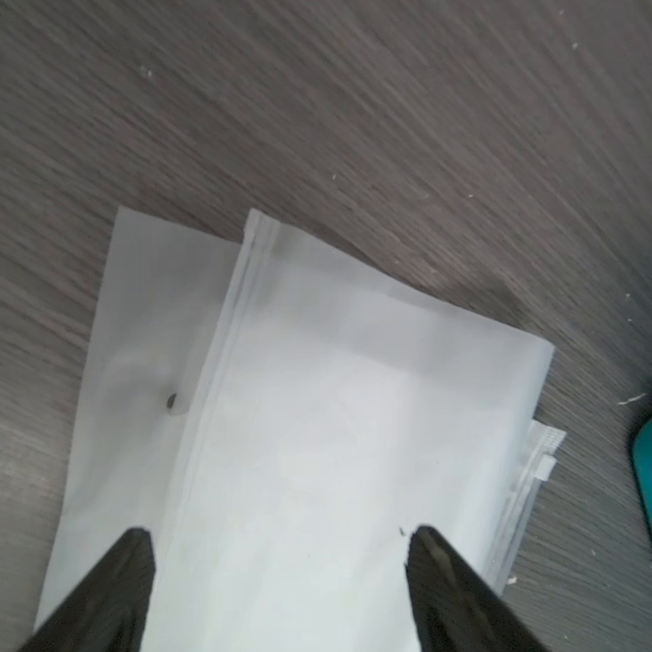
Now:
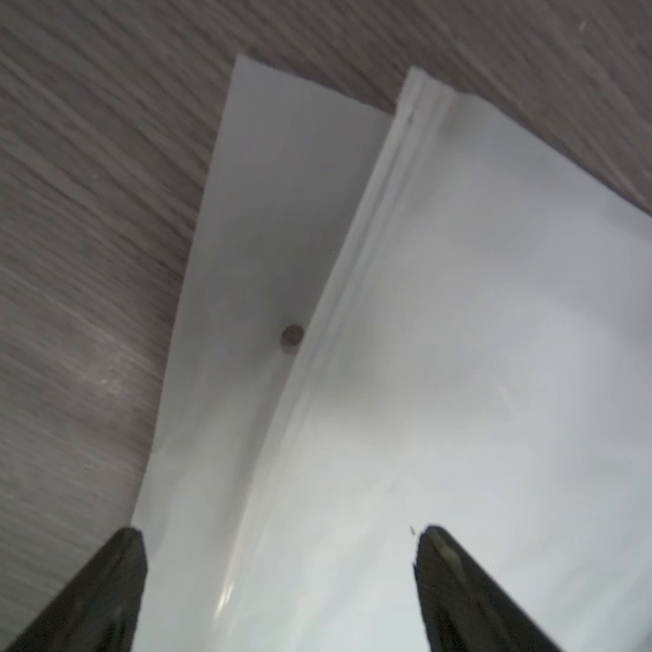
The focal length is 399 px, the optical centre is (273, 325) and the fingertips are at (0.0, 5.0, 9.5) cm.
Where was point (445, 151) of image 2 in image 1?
[278, 262]
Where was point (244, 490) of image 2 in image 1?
[157, 528]
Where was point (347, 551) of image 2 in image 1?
[245, 566]
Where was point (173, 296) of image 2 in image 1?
[63, 385]
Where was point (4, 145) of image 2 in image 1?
out of view
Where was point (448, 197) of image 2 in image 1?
[284, 293]
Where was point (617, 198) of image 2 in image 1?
[397, 282]
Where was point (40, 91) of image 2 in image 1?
out of view
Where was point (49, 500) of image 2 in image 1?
out of view
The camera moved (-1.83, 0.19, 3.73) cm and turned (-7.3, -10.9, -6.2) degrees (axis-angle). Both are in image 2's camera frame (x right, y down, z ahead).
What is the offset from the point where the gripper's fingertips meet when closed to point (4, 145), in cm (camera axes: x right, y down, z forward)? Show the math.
In image 1: out of view, so can't triangulate
Estimated depth: about 8.8 cm
Right of the camera: about -6.0 cm
Down from the camera: about -3.7 cm
Offset = (right, down, depth) - fingertips = (-6.0, -3.7, 8.8) - (0.0, 5.0, 9.5) = (-6.0, -8.7, -0.7) cm
Would the fingertips close on that exact spot? no
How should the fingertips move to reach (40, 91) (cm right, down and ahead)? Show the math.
In image 1: out of view, so can't triangulate
Estimated depth: about 8.6 cm
Right of the camera: about -5.1 cm
Down from the camera: about -4.8 cm
Offset = (right, down, depth) - fingertips = (-5.1, -4.8, 8.6) - (0.0, 5.0, 9.5) = (-5.1, -9.8, -0.9) cm
Would the fingertips close on that exact spot? no
